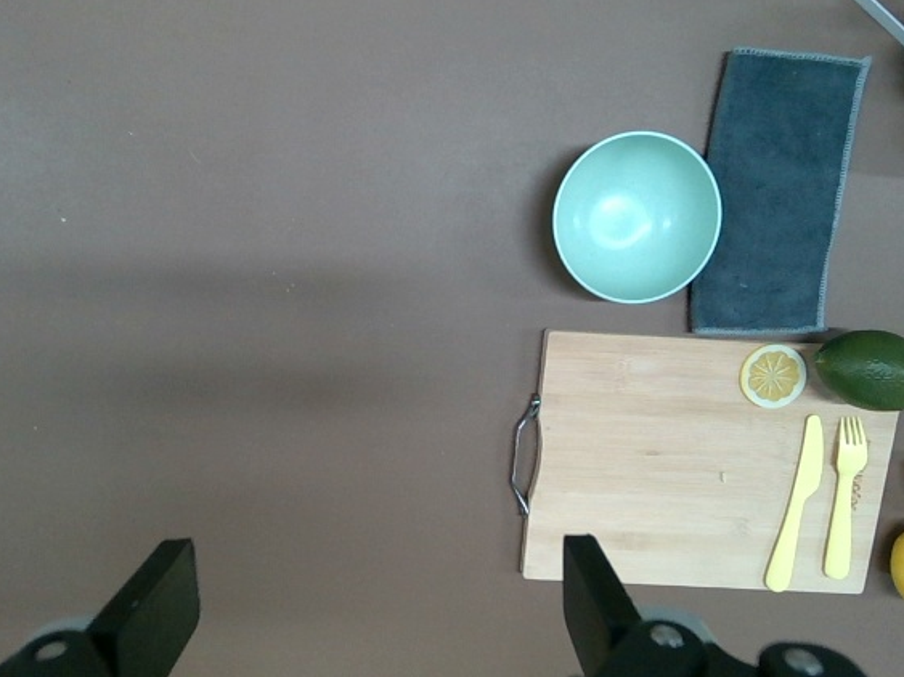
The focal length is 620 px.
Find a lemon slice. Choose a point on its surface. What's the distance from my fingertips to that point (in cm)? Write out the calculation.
Where the fingertips would meet: at (381, 546), depth ~ 16.4 cm
Lemon slice: at (774, 376), depth ~ 54.6 cm
Forward = object depth - fingertip depth = 54.6 - 16.4 = 38.2 cm
Right of the fingertips ~ 32.2 cm
Down from the fingertips ~ -1.0 cm
Straight-line distance = sqrt(forward**2 + right**2 + down**2) = sqrt(38.2**2 + 32.2**2 + (-1.0)**2) = 50.0 cm
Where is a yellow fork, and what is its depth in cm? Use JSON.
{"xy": [843, 494], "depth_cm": 56.7}
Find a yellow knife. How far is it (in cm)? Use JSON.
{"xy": [792, 506], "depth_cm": 56.8}
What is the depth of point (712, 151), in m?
0.52
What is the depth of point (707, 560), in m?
0.58
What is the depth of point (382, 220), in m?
0.53
